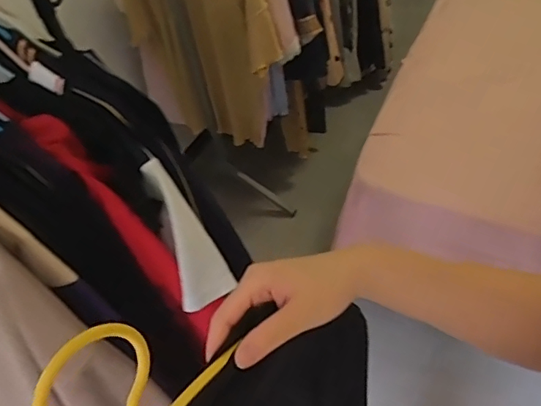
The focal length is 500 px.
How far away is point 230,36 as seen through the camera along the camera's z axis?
131.5cm

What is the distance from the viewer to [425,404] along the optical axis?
124.6 centimetres

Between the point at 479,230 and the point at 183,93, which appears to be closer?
the point at 479,230

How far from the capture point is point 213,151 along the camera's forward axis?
1736 mm

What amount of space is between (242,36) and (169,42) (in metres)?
0.273

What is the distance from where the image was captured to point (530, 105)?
151.7 cm

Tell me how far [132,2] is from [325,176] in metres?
0.975

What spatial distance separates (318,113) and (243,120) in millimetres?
536

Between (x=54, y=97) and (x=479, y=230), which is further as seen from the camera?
(x=479, y=230)

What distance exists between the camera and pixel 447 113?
1.620 m

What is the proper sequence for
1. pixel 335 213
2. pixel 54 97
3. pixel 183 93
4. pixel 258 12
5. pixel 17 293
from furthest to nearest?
pixel 335 213 → pixel 183 93 → pixel 258 12 → pixel 54 97 → pixel 17 293

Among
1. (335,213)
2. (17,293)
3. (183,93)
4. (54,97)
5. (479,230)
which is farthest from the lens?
(335,213)

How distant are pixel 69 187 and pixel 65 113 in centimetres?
8.6

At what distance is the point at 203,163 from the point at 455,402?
3.468 ft

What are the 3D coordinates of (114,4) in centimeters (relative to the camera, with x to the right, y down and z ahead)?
(-46.5, -59.4, 148.1)

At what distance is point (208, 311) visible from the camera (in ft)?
2.366

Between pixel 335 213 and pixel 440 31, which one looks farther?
pixel 335 213

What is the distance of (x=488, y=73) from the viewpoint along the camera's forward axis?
4.735ft

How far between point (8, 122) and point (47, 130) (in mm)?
41

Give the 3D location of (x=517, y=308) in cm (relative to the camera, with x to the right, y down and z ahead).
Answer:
(19.1, 8.1, 38.0)

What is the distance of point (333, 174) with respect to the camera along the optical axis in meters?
2.034

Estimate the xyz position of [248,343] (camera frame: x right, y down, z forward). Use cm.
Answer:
(-1.3, 8.7, 32.1)

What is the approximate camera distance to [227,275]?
71.0 cm
